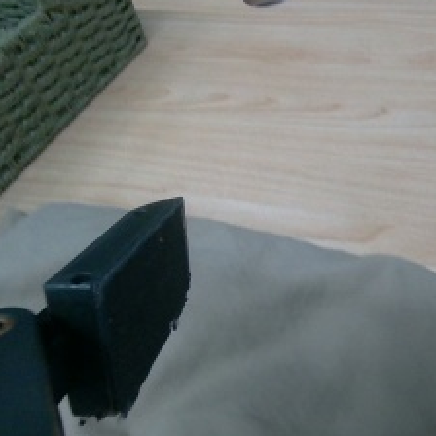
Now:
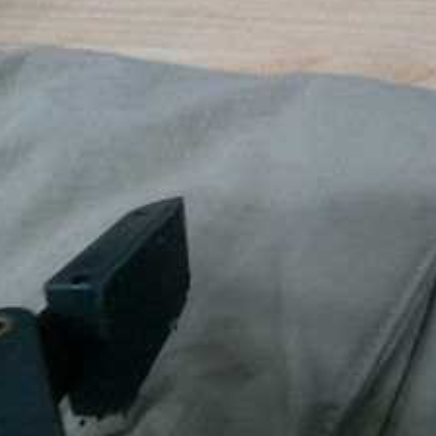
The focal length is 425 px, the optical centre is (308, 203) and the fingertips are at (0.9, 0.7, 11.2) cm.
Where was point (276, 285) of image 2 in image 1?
out of view
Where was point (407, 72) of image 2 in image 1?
out of view
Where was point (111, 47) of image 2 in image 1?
[207, 198]
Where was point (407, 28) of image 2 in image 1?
out of view
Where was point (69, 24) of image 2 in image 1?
[168, 170]
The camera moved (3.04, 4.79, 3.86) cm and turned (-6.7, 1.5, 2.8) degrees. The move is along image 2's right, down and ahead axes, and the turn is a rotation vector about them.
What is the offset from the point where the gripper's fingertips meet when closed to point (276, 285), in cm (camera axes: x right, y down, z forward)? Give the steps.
In image 1: out of view, so can't triangulate
Depth by eye: about 11.5 cm
Right of the camera = (x - centre x) * depth / focal length = (276 - 308) * 11.5 / 425 = -0.9 cm
Down from the camera = (y - centre y) * depth / focal length = (285 - 203) * 11.5 / 425 = 2.2 cm
From the fingertips = (right, down, depth) - fingertips = (-0.9, 2.2, 11.5) - (0.9, 0.7, 11.2) = (-1.8, 1.5, 0.3) cm
Between the fingers? maybe
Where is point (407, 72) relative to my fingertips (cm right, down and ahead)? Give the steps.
In image 1: out of view, so can't triangulate
Depth by eye: about 17.7 cm
Right of the camera = (x - centre x) * depth / focal length = (407 - 308) * 17.7 / 425 = 4.1 cm
Down from the camera = (y - centre y) * depth / focal length = (72 - 203) * 17.7 / 425 = -5.5 cm
From the fingertips = (right, down, depth) - fingertips = (4.1, -5.5, 17.7) - (0.9, 0.7, 11.2) = (3.2, -6.2, 6.5) cm
Between the fingers? no
